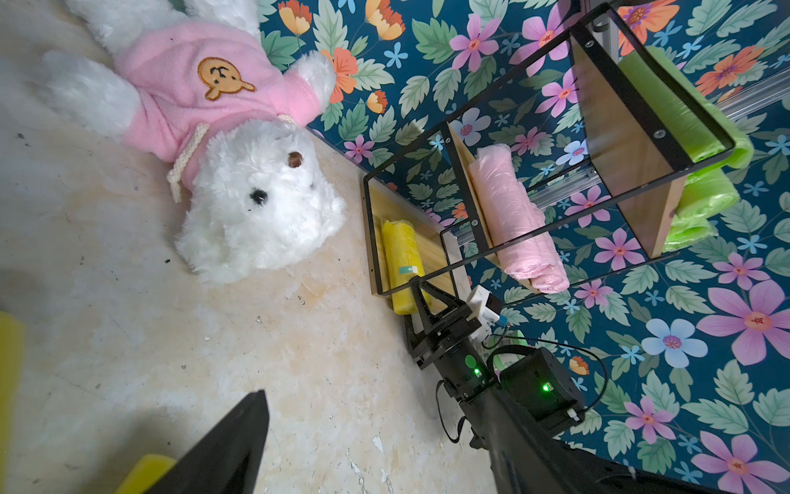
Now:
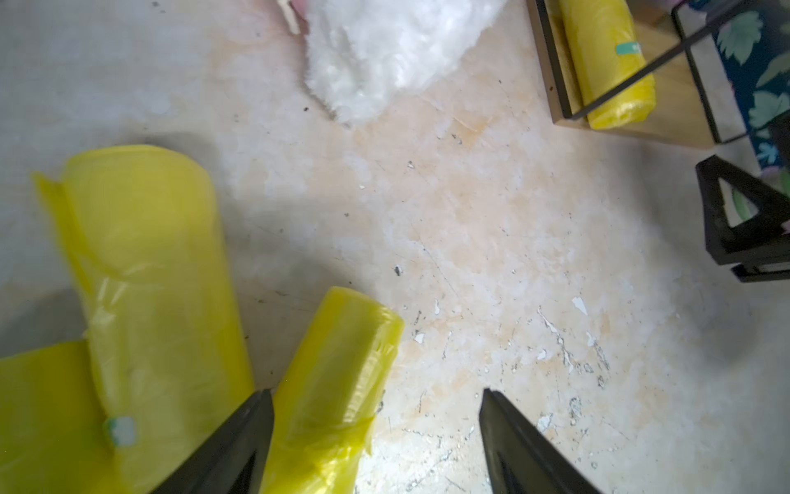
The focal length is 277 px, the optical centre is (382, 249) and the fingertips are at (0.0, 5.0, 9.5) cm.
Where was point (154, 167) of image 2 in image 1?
out of view
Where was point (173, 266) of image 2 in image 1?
out of view
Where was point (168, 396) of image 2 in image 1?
out of view
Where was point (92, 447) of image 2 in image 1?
out of view
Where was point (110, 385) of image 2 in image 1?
out of view
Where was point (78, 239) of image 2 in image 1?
out of view
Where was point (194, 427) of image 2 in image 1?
out of view
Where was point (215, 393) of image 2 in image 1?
out of view
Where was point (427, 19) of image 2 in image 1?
[287, 238]
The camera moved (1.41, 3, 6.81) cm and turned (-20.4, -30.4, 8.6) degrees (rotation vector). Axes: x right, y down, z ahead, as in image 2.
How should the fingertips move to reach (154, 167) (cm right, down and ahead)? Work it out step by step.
Match in image 1: out of view, so can't triangulate
Depth ≈ 12.6 cm
Right of the camera ≈ -10.4 cm
Down from the camera ≈ -3.5 cm
Offset = (right, down, depth) − fingertips = (-10.4, -3.5, 12.6) − (0.0, 5.0, 9.5) = (-10.4, -8.5, 3.1) cm
Between the fingers? no
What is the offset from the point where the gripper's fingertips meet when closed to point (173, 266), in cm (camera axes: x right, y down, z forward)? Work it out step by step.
Match in image 1: out of view, so can't triangulate
Depth ≈ 12.0 cm
Right of the camera = (x − centre x) × depth / focal length = (173 − 382) × 12.0 / 277 = -9.1 cm
Down from the camera = (y − centre y) × depth / focal length = (266 − 249) × 12.0 / 277 = 0.7 cm
Offset = (right, down, depth) − fingertips = (-9.1, 0.7, 12.0) − (0.0, 5.0, 9.5) = (-9.1, -4.3, 2.5) cm
Between the fingers? no
